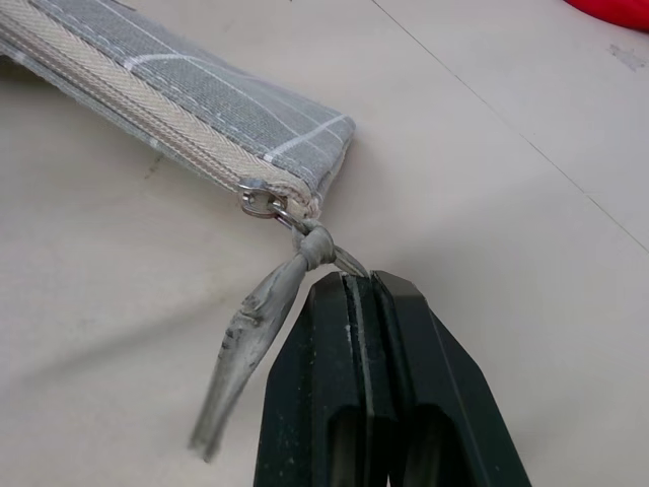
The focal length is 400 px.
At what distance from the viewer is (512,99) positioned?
25.5 centimetres

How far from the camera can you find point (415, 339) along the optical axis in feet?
0.212

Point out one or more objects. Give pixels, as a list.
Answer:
- pull cord (267, 317)

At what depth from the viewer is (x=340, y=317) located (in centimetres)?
7.1

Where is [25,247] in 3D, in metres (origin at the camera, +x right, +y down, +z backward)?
(-0.111, 0.002, -0.150)

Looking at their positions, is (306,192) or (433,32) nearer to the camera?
(306,192)

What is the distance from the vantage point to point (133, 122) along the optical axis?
0.110 meters

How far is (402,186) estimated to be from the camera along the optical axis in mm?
199

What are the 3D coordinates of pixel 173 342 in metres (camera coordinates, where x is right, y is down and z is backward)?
(-0.053, 0.036, -0.144)

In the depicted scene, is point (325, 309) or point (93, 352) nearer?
point (325, 309)

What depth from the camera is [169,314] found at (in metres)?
0.149

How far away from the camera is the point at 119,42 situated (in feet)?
0.371

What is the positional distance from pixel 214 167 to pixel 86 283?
81 mm

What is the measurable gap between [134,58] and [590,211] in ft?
0.777

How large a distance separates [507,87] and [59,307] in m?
0.277

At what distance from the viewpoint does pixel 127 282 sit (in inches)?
5.96

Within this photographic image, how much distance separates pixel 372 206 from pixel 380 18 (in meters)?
0.156

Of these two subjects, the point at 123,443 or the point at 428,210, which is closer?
the point at 123,443
